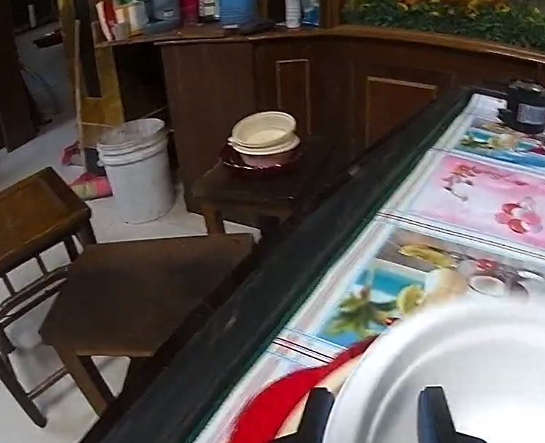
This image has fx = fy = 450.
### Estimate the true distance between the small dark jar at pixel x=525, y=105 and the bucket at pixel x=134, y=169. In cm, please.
About 153.4 centimeters.

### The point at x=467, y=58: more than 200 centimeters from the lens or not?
nope

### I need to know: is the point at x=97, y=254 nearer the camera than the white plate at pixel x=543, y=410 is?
nope

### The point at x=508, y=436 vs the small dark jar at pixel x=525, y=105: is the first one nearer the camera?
yep

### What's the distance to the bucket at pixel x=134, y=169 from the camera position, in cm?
That's 174.6 centimeters.

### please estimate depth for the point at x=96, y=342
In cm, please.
Its depth is about 65.7 centimeters.

